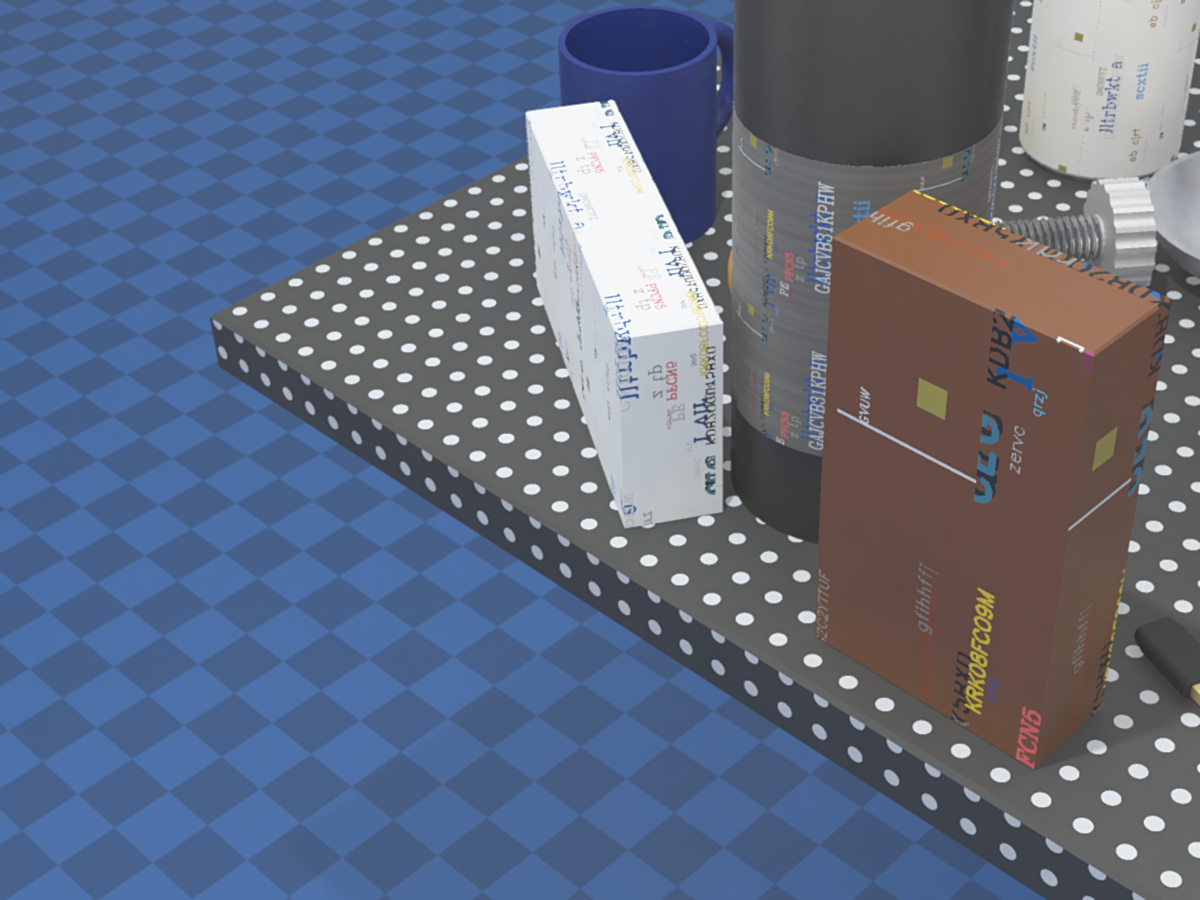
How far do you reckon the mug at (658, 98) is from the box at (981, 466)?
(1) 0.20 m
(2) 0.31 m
2
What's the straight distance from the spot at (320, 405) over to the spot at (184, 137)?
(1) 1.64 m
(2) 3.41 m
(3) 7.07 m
1
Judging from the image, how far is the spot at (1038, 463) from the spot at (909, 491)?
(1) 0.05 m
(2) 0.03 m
1
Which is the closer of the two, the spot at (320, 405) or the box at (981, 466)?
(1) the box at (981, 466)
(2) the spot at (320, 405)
1
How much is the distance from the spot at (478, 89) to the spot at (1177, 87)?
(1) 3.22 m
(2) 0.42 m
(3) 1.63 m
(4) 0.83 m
3
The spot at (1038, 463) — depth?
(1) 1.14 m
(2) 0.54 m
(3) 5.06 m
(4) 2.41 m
2
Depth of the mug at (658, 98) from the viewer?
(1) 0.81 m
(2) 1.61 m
1
